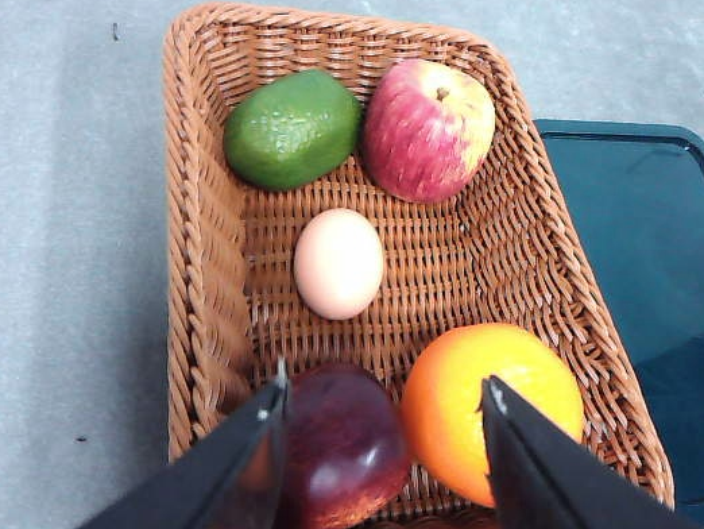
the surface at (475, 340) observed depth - 26.2 centimetres
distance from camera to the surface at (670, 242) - 40.4 centimetres
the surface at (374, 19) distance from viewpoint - 35.7 centimetres
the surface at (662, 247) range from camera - 40.0 centimetres
